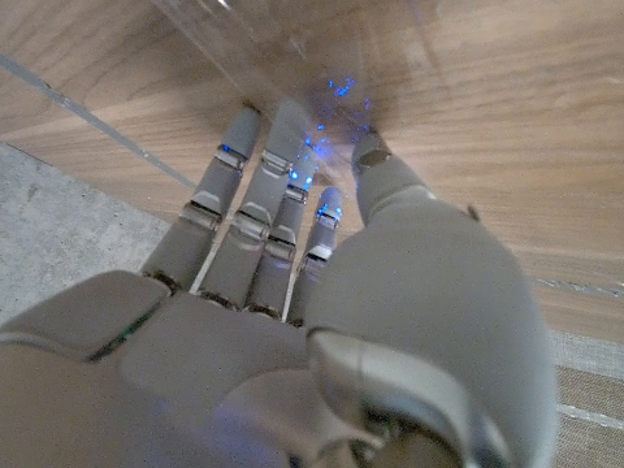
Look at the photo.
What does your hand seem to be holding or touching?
Something clear, like thin plastic
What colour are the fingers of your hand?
Grey
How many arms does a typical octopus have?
Eight
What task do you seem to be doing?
I seem to be handling a piece of clear plastic-like material over a wooden surface.
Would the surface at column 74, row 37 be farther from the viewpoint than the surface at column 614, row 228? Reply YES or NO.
NO.
